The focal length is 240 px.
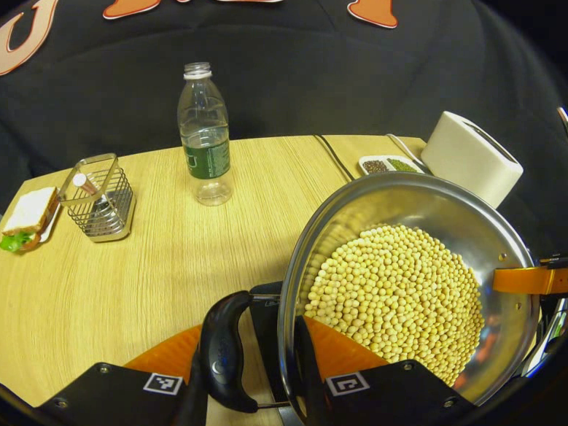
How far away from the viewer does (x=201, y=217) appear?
25.1 centimetres

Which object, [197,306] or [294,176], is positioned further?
[294,176]

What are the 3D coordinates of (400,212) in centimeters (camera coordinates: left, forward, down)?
(-11.5, 21.0, 0.0)

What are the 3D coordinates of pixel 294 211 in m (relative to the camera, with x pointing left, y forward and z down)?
(-0.012, 0.269, -0.002)

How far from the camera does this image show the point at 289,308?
0.371ft

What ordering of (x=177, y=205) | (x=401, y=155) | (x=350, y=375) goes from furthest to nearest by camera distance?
(x=401, y=155) → (x=177, y=205) → (x=350, y=375)

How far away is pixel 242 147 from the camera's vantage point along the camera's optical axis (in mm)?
368

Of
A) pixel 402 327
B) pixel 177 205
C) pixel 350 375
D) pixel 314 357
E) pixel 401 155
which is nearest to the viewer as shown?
pixel 350 375

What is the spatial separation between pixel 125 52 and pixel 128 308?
0.479m

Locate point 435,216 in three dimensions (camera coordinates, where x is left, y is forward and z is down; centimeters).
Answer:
(-15.4, 20.0, 0.4)

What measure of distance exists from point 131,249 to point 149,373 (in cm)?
19.0

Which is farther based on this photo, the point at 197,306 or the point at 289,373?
the point at 197,306

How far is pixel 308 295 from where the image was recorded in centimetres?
16.2

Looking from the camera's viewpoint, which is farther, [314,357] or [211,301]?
[211,301]

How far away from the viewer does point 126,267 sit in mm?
191

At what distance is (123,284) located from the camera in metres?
0.177

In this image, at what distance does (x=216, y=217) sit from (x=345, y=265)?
0.150 meters

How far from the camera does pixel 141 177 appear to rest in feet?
0.969

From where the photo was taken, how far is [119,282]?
178mm

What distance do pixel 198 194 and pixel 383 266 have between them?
21.5 cm

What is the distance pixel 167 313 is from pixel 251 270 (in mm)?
91

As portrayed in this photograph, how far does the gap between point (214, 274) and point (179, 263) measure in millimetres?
38

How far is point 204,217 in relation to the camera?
0.251 metres
